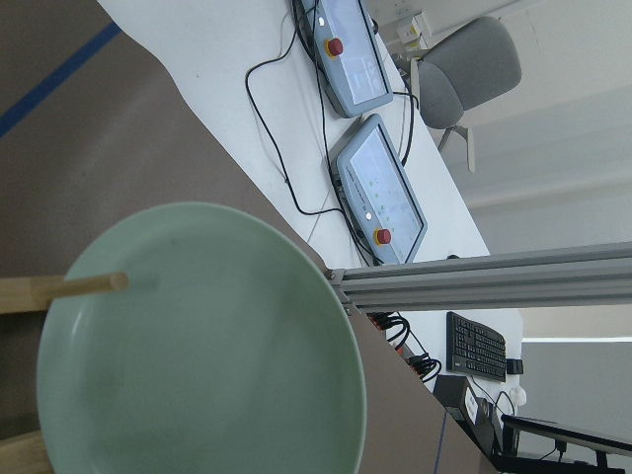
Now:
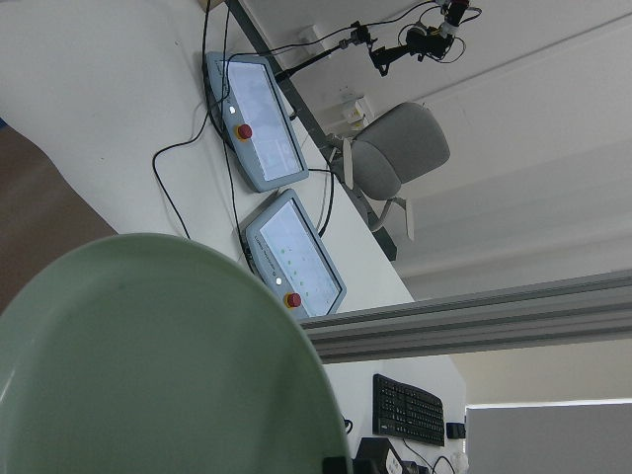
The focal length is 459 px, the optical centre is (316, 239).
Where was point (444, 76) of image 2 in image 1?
out of view
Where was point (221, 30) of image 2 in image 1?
out of view
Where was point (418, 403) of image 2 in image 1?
[485, 340]
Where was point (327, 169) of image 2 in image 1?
[405, 92]
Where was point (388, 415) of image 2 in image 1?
[461, 352]
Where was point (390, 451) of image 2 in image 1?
[468, 389]
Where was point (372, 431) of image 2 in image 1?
[446, 368]
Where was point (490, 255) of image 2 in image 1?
[546, 188]
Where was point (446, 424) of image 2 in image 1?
[507, 360]
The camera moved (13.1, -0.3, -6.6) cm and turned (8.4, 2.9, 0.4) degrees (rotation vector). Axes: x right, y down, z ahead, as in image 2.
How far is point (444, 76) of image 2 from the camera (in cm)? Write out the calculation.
In image 1: out of view, so can't triangulate
Depth by eye ≈ 224.2 cm
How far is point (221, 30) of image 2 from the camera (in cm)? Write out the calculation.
In image 1: out of view, so can't triangulate
Depth by eye ≈ 97.4 cm
